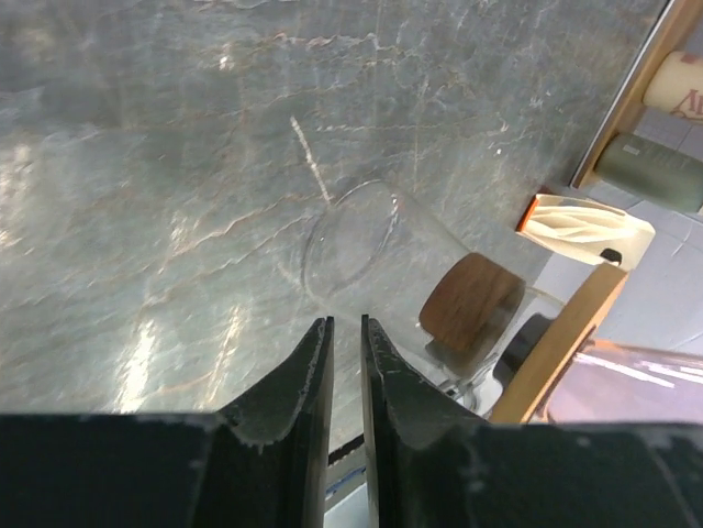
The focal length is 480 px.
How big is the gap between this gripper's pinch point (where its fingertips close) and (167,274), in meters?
0.099

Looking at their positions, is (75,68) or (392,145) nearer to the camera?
(75,68)

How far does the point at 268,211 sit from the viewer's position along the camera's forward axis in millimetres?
235

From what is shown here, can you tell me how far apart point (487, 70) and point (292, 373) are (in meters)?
0.294

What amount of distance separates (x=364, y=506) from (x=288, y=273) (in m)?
0.641

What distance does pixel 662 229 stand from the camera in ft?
2.637

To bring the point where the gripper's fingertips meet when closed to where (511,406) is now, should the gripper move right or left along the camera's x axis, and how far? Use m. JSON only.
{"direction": "right", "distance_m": 0.065}

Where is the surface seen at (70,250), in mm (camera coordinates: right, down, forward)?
(-100, -5, 168)

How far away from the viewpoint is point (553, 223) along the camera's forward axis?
579mm

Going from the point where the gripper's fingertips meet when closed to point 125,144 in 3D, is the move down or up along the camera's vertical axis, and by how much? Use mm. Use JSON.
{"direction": "up", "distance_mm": 60}

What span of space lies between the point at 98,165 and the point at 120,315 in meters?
0.069

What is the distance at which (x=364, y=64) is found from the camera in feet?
0.751

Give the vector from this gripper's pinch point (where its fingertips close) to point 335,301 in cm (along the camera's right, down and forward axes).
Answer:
(-1.0, 0.8, 18.8)

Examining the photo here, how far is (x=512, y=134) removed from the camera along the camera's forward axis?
41.7cm

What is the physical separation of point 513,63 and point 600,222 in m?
0.306

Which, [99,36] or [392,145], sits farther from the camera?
[392,145]

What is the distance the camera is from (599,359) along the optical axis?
237 mm

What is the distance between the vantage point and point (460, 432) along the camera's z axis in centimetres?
3.7

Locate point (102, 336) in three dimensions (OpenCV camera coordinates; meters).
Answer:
(-0.105, 0.030, 0.199)

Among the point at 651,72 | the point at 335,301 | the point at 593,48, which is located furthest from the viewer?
the point at 651,72

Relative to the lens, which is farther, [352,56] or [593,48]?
[593,48]

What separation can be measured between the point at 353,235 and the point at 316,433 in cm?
22.7

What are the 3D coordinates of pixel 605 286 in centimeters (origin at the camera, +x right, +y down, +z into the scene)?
(10.9, 1.0, 20.2)

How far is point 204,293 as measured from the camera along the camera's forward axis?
0.762ft

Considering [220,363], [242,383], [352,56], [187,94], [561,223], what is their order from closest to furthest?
[187,94], [352,56], [220,363], [242,383], [561,223]

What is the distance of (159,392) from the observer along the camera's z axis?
24.6 centimetres

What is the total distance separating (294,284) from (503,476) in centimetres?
25.9
